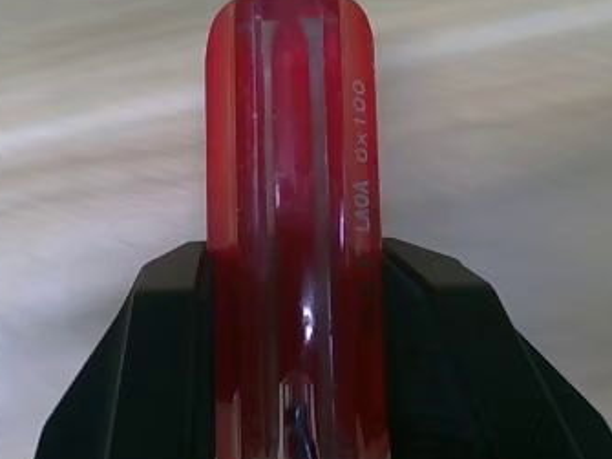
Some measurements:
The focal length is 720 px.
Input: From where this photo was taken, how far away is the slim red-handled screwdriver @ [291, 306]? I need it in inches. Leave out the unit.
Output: 3.5
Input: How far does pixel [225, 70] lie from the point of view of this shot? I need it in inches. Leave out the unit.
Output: 3.7
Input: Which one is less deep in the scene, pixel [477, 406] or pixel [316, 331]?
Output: pixel [477, 406]
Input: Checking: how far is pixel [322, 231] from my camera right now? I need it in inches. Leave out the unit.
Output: 3.5
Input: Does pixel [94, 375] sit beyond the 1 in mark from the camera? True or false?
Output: True.
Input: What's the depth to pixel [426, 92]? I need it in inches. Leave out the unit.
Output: 4.9
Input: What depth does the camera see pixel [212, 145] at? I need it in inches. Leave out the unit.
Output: 3.8
